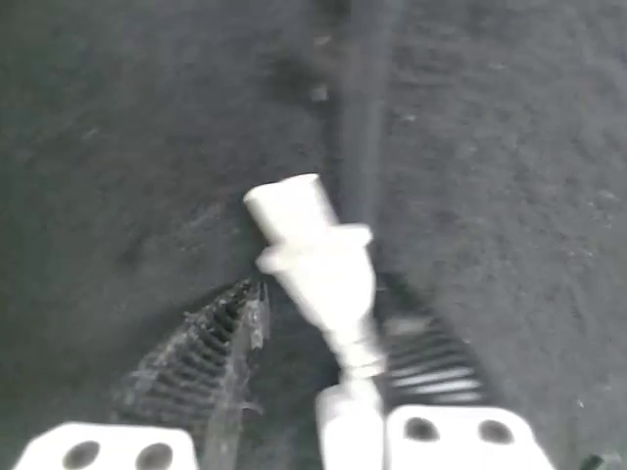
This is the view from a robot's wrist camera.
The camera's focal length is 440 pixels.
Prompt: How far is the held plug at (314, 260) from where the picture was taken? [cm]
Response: 10.6 cm.

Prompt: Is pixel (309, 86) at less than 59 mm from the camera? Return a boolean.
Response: False

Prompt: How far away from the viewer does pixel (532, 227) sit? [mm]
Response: 121 mm.

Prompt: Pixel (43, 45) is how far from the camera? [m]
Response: 0.089 m.

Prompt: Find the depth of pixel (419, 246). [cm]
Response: 11.8 cm.

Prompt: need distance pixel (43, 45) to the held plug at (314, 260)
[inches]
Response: 2.8 in.

